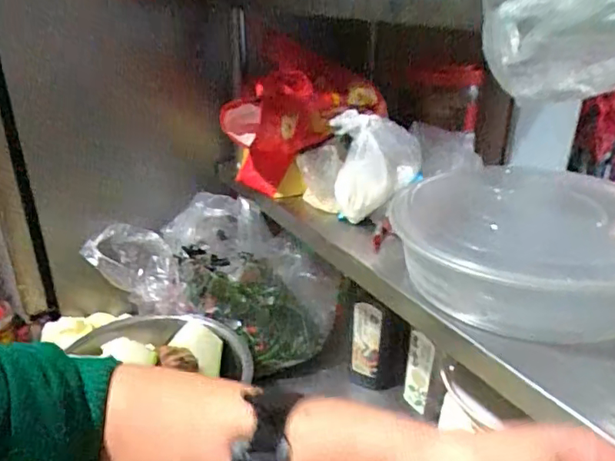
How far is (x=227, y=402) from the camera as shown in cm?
30.9

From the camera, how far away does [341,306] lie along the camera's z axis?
0.910 meters

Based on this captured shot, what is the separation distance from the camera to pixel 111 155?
35.40 inches

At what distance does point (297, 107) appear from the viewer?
75.7 cm

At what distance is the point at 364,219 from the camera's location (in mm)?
739

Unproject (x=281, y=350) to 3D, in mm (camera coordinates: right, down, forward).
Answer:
(-44, 205, 905)

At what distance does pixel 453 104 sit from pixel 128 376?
719 millimetres

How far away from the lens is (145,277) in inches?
35.30

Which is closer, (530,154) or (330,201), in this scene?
(330,201)

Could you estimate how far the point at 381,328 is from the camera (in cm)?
82.8

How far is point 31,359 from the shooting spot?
0.997 feet

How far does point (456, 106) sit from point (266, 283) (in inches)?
16.99

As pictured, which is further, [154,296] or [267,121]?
[154,296]

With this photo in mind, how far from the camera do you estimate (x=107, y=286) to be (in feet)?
2.991

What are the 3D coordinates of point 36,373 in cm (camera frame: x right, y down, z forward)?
(-15.3, 8.1, 29.4)

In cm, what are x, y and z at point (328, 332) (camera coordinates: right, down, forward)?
(3.6, 17.6, 92.0)

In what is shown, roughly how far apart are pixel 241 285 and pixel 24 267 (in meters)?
0.426

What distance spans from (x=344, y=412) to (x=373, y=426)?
1.8 centimetres

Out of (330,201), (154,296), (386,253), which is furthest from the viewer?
(154,296)

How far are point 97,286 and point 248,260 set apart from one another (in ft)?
0.977

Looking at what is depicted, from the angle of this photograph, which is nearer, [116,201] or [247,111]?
[247,111]

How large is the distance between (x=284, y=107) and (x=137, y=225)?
0.381 metres

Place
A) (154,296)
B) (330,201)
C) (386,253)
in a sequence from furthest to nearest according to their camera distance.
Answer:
(154,296), (330,201), (386,253)
